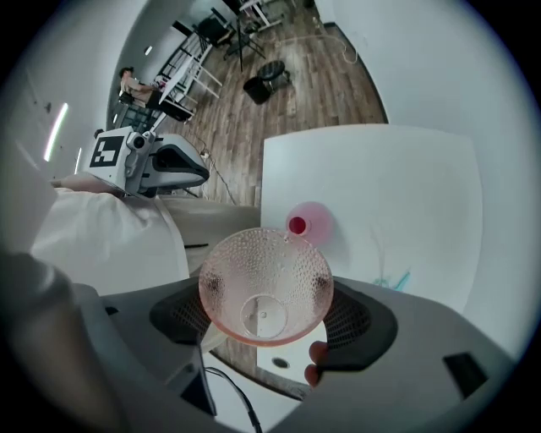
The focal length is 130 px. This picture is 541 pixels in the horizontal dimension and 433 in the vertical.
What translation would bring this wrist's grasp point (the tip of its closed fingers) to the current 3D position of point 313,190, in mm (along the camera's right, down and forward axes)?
(111, -110, 179)

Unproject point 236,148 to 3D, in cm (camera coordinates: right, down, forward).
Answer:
(-39.6, -82.8, 146.2)

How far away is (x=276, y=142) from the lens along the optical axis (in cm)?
33.0

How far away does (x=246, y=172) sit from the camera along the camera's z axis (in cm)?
137.4

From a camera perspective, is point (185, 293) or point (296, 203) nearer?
point (185, 293)

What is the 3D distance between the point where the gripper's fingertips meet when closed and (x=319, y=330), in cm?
32.7

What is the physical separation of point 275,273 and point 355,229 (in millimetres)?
238

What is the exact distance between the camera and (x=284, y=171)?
0.319 meters

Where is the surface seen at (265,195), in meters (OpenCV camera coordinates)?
(-0.009, -0.053, 0.345)

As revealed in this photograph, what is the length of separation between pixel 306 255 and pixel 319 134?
31.5 cm

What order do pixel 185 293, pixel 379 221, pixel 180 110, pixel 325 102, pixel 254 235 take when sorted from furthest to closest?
pixel 180 110
pixel 325 102
pixel 379 221
pixel 254 235
pixel 185 293

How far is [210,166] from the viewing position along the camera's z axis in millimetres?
1682

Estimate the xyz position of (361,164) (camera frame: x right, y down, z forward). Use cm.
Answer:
(20.3, -11.1, 23.3)

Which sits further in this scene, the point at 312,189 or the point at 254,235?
the point at 312,189

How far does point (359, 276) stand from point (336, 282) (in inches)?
9.89

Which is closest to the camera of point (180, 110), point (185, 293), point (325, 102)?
point (185, 293)

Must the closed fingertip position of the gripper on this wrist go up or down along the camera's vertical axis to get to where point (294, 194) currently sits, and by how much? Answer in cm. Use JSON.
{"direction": "up", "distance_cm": 10.2}

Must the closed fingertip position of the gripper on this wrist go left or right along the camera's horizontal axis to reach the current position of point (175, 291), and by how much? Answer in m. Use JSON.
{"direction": "left", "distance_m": 0.039}

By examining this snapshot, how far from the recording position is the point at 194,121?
80.44 inches

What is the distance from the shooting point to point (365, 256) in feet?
0.746

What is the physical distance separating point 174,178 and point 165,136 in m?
0.081

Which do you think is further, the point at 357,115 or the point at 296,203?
the point at 357,115

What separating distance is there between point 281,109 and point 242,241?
1.622 meters

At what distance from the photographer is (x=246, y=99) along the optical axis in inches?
56.02

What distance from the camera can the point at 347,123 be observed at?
877 mm

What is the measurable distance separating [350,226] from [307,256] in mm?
222

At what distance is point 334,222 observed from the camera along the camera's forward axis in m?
0.262
